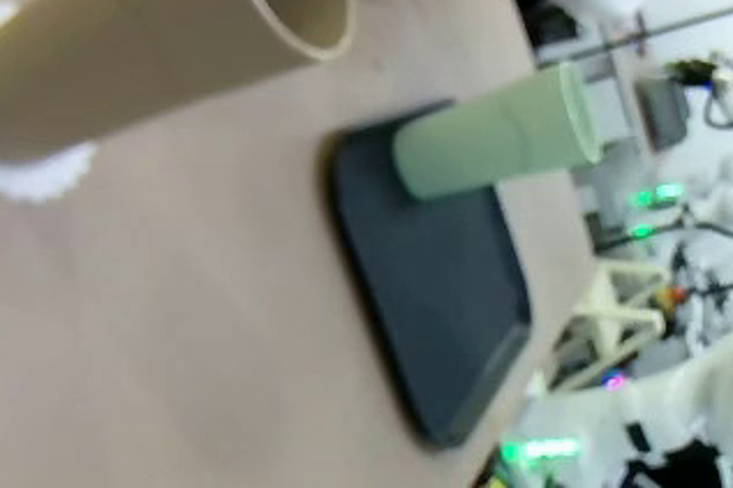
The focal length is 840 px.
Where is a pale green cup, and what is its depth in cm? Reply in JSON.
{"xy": [528, 126], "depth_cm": 64.3}
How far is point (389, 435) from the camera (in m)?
0.60
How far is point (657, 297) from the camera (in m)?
2.56
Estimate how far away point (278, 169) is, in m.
0.53
